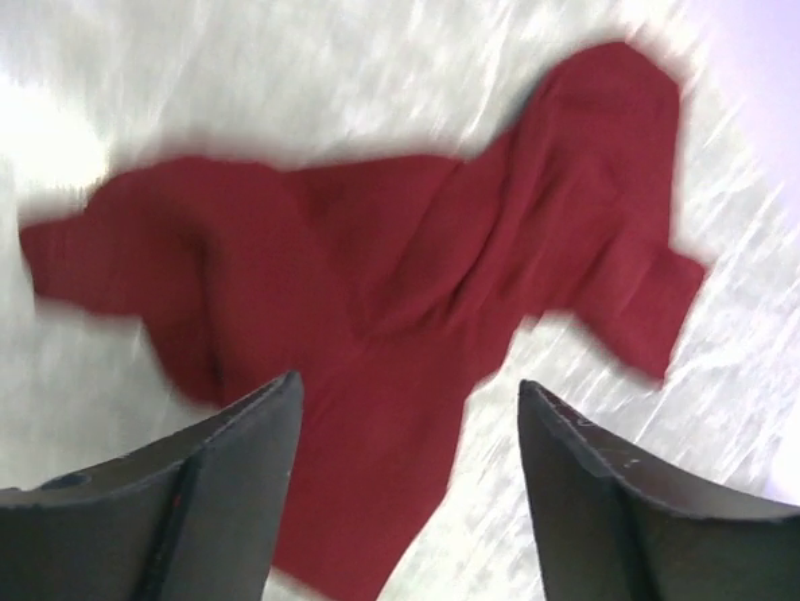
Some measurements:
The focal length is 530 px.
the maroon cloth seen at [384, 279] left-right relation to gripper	left
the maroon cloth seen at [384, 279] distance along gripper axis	0.135 metres
